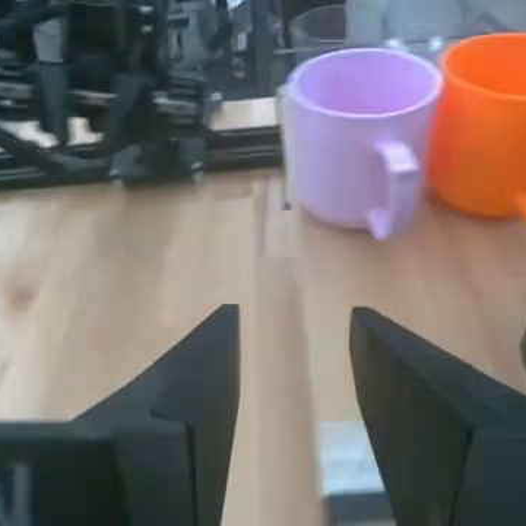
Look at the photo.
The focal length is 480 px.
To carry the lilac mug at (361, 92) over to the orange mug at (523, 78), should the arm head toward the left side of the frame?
No
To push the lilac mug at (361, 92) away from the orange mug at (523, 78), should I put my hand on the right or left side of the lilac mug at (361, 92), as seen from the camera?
Right
